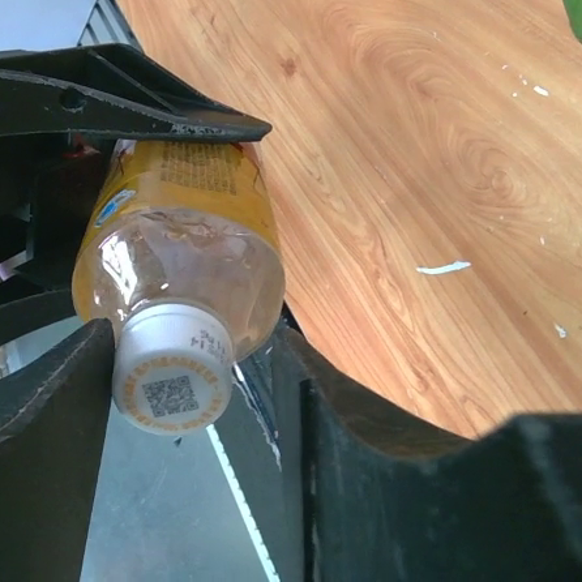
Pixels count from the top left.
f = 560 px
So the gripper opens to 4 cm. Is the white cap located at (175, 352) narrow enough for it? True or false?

True.

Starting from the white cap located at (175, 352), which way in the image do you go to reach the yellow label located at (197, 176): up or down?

up

